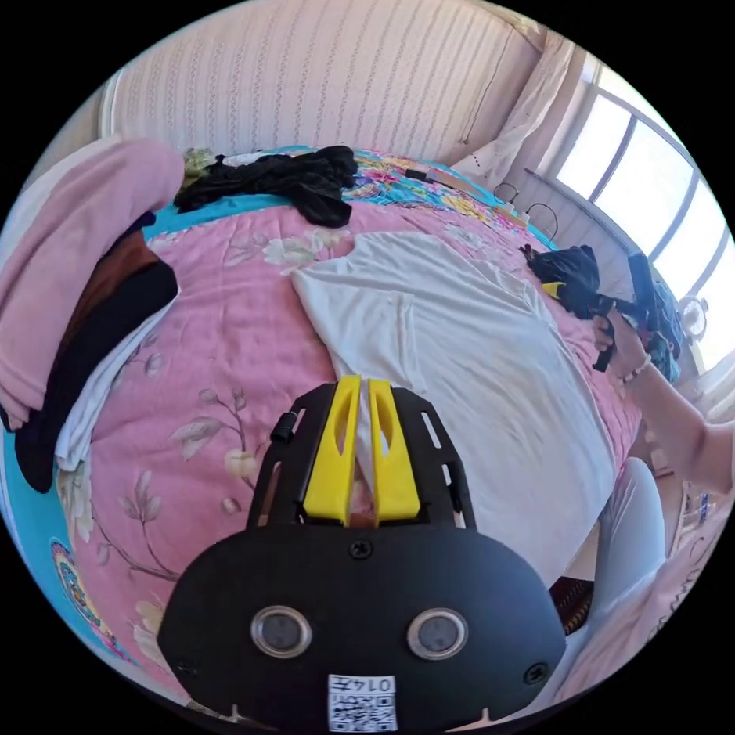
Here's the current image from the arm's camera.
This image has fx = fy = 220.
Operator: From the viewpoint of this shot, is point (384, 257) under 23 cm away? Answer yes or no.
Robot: no
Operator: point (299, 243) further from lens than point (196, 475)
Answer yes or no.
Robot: yes
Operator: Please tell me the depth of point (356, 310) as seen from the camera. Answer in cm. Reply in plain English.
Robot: Relative to the camera, point (356, 310) sits at a depth of 27.9 cm.
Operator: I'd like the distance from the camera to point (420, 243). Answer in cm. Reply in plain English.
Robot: Point (420, 243) has a depth from the camera of 37.6 cm.
